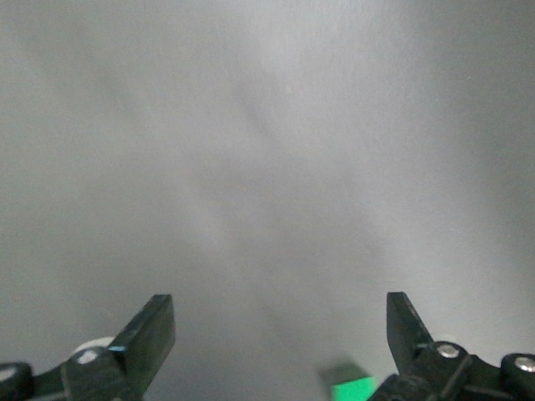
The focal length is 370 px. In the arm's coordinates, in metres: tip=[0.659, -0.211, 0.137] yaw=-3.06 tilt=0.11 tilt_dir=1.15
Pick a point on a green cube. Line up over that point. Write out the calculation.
Green cube: pixel (353, 388)
Spot straight below the gripper: (300, 224)
Gap right in the picture ≈ 0.044 m
Gap up in the picture ≈ -0.153 m
Picture right, in the arm's axes = (cos(yaw), sin(yaw)) = (cos(-3.06), sin(-3.06)) = (-0.997, -0.082)
Picture up, in the arm's axes = (-sin(yaw), cos(yaw)) = (0.082, -0.997)
Move = gap right · picture right + gap up · picture up = 0.044 · (-0.997, -0.082) + (-0.153) · (0.082, -0.997) = (-0.056, 0.149) m
Target = tip + move = (0.659, -0.211) + (-0.056, 0.149) = (0.603, -0.062) m
Length of the move = √((-0.056)² + 0.149²) = 0.159 m
Lined up before moving (within 0.02 m)? 0.159 ≥ 0.02, so no
